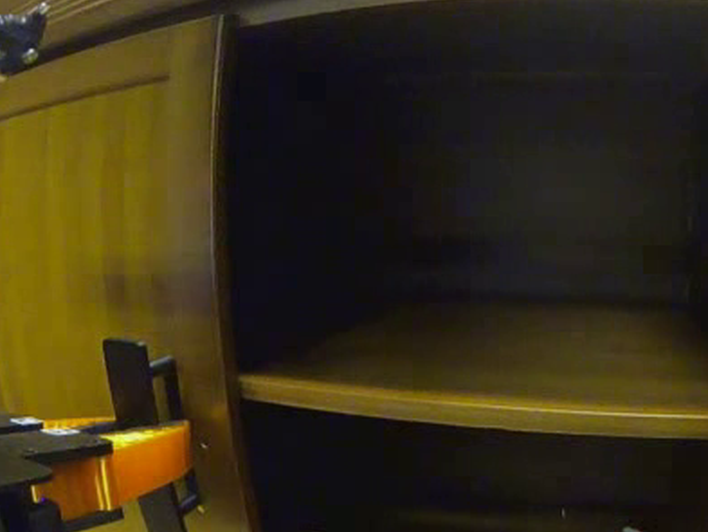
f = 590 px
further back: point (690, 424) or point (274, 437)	Point (274, 437)
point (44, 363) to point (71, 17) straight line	25.9 centimeters
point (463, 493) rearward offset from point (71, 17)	31.8 centimeters
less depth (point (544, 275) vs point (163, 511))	Point (163, 511)
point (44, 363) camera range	36.0 centimeters
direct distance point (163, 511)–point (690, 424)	28.2 centimeters
